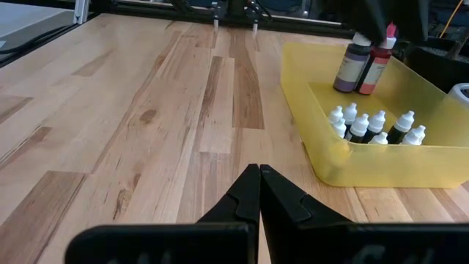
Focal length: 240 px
* **the translucent yellow tray located at (x=350, y=164) distance along gripper axis:** 0.11 m
* **left-right and up-down from the tool axis to the dark pot located at (x=445, y=72):** right 0.27 m / up 0.02 m
* **tip-to-bottle located at (x=359, y=48) offset:** right 0.18 m / up 0.05 m / forward 0.30 m
